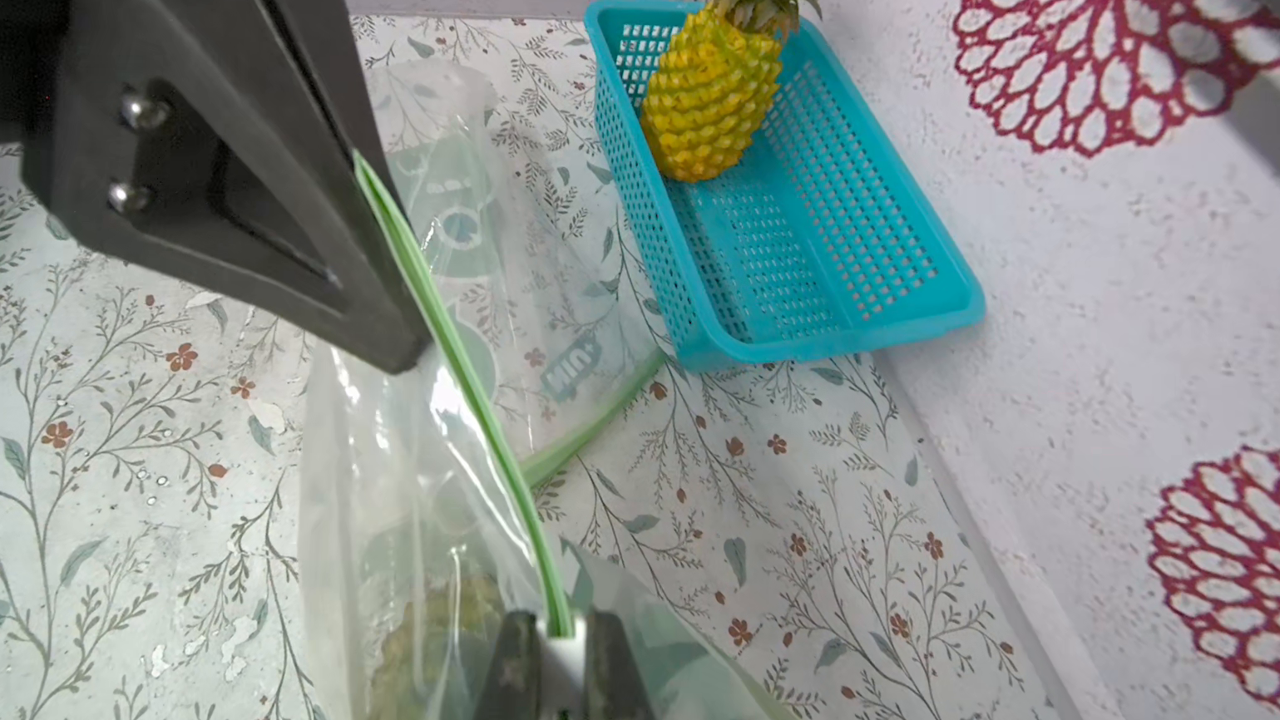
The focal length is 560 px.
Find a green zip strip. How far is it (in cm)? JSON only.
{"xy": [388, 214], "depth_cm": 10.9}
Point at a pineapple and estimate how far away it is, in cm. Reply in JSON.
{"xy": [715, 82], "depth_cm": 48.3}
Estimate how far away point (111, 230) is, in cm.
11.5
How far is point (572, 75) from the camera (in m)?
0.627
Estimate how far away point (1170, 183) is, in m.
0.365
